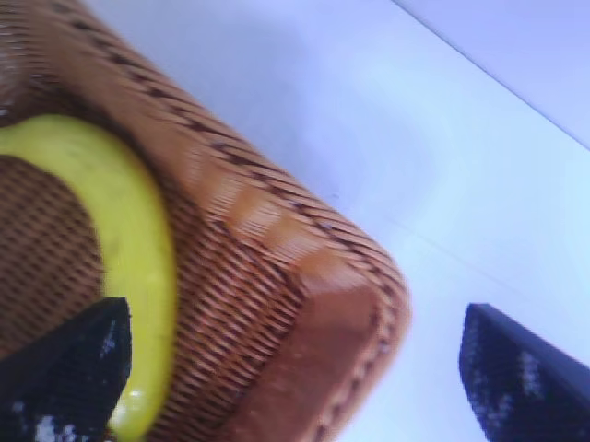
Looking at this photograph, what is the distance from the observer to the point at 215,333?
0.267 metres

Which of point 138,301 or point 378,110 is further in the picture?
point 378,110

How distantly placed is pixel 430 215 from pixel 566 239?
85 millimetres

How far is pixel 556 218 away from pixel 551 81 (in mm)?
85

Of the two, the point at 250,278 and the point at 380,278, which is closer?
the point at 380,278

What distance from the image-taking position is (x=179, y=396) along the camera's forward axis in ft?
0.865

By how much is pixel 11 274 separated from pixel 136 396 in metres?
0.096

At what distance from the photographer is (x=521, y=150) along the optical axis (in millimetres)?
296

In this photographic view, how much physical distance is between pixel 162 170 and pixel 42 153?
0.059 m

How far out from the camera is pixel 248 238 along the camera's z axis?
258 mm

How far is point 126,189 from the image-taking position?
0.790 ft

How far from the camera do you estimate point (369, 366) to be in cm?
19.4

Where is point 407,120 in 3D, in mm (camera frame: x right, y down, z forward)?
(69, -57, 293)

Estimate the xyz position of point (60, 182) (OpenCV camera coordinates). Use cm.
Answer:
(-13.2, -1.6, 26.4)

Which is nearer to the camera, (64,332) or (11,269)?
(64,332)

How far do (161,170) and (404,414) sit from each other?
19.7 cm

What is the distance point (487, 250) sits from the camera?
0.947 feet

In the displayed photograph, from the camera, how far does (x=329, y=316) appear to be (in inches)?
9.55

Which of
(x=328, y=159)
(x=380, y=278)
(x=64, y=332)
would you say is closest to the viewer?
(x=64, y=332)

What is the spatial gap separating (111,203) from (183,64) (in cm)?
10.1

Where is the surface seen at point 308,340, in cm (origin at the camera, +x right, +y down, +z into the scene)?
(0.6, 6.8, 24.8)

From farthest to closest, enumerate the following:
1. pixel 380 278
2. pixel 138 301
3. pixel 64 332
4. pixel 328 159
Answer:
pixel 328 159
pixel 138 301
pixel 380 278
pixel 64 332

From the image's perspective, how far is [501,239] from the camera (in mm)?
290
